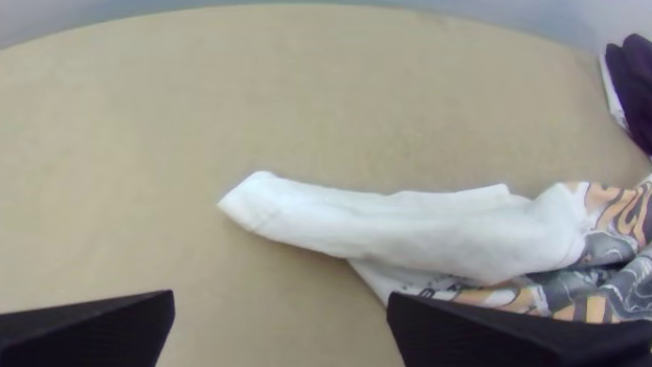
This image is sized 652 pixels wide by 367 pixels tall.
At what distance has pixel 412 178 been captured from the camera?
11.87 inches

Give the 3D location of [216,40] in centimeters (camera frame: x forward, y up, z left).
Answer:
(34.5, 15.3, 11.1)

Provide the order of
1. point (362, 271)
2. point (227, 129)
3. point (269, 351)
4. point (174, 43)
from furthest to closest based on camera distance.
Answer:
point (174, 43)
point (227, 129)
point (362, 271)
point (269, 351)

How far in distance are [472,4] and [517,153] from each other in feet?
1.231

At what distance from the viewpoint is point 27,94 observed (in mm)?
278

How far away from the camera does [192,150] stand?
27.8cm

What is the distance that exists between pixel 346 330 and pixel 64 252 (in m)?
0.219

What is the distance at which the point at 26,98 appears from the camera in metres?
0.276

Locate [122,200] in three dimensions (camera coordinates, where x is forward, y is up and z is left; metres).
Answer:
(0.247, -0.011, 0.156)

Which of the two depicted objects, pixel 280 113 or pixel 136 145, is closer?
pixel 136 145

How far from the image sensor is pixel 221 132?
0.291 metres

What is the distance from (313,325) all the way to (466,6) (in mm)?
604

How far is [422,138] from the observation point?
1.067ft

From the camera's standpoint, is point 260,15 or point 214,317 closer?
point 214,317

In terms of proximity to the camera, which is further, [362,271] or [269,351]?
[362,271]

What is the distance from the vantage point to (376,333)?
23.5 cm

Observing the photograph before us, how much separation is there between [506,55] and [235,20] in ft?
1.152

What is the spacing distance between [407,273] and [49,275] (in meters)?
0.265

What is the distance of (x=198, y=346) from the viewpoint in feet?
0.686

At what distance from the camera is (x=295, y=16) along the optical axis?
1.260 ft

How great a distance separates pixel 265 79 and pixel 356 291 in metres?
0.206

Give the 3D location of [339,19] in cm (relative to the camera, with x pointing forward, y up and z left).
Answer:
(39.3, 19.2, -2.0)

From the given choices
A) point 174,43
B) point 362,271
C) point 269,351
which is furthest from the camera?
point 174,43
